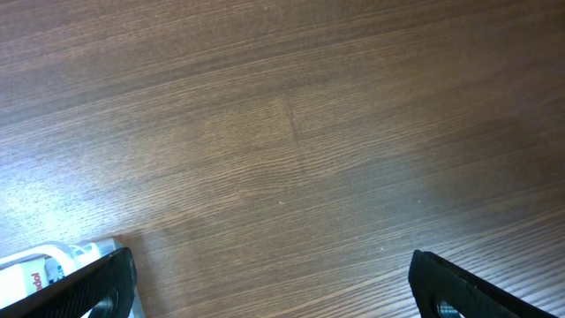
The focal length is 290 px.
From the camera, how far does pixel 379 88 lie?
330mm

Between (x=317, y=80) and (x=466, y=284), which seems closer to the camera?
(x=466, y=284)

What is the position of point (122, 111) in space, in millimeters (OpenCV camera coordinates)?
(-169, -49, 305)

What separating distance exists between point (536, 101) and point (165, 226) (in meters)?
0.453

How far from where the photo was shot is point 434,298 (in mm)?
82

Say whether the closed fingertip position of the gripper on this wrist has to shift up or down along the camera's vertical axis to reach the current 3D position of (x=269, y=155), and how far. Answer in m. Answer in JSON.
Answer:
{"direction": "up", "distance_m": 0.037}

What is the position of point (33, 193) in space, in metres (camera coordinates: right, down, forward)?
(-0.251, 0.036, 0.288)

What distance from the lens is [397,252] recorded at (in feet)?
1.013

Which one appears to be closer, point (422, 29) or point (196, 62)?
point (196, 62)

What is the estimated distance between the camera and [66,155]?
0.968 ft

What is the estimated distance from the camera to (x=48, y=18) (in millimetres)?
311

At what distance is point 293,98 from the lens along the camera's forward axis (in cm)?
32.1

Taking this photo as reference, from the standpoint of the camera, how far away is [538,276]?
318mm

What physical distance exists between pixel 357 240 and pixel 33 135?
0.358 meters

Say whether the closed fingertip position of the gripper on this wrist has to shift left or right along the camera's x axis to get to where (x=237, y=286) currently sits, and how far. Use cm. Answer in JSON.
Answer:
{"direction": "left", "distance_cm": 4.3}

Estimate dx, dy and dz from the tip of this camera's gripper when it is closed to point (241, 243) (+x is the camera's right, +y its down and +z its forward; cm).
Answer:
(-4.0, 5.4, 20.3)

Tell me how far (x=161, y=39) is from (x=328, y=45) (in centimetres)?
19.0

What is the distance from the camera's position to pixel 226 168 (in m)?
0.306

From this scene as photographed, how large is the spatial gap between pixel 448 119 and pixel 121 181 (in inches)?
14.58

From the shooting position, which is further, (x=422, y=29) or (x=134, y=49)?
(x=422, y=29)

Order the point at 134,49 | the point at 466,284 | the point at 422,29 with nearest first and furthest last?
the point at 466,284 → the point at 134,49 → the point at 422,29

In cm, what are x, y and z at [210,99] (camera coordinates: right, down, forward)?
(-7.6, -6.4, 31.4)

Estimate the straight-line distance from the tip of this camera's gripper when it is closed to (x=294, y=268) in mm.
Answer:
220

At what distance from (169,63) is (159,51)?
0.70 inches

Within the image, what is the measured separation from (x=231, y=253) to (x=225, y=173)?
8.4cm

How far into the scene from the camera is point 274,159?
0.311 m

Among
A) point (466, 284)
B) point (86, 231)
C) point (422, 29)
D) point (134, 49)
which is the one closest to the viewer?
point (466, 284)
